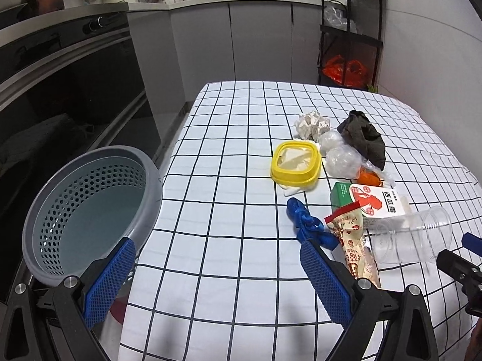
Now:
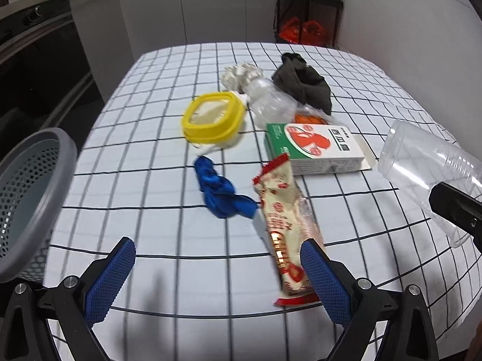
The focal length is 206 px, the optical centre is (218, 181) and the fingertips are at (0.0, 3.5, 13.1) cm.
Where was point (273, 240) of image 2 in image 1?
[352, 269]
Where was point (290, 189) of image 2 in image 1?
[359, 230]
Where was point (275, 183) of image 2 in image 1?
[349, 224]
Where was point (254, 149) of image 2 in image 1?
[327, 194]
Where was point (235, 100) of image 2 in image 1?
[316, 151]
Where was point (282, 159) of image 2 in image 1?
[354, 206]
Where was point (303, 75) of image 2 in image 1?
[366, 132]
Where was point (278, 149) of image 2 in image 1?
[348, 198]
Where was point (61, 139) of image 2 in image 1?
[144, 161]
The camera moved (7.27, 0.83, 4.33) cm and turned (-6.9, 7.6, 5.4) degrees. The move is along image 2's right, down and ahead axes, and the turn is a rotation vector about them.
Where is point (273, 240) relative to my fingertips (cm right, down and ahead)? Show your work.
Same point in image 1: (352, 269)
Lens distortion: too large to triangulate
Depth by eye ≈ 12.8 cm
Right of the camera ≈ 3.7 cm
Down from the camera ≈ 3.8 cm
From the fingertips = (right, down, depth) - fingertips = (3.7, 3.8, 12.8) - (0.0, 3.5, 13.1) = (3.7, 0.3, -0.3) cm
Would the fingertips close on that exact spot? maybe
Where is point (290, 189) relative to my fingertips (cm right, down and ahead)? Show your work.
Same point in image 1: (359, 230)
Lens distortion: too large to triangulate
Depth by eye ≈ 14.4 cm
Right of the camera ≈ 5.3 cm
Down from the camera ≈ 0.6 cm
From the fingertips = (right, down, depth) - fingertips = (5.3, 0.6, 14.4) - (0.0, 3.5, 13.1) = (5.3, -2.9, 1.3) cm
Would the fingertips close on that exact spot? no
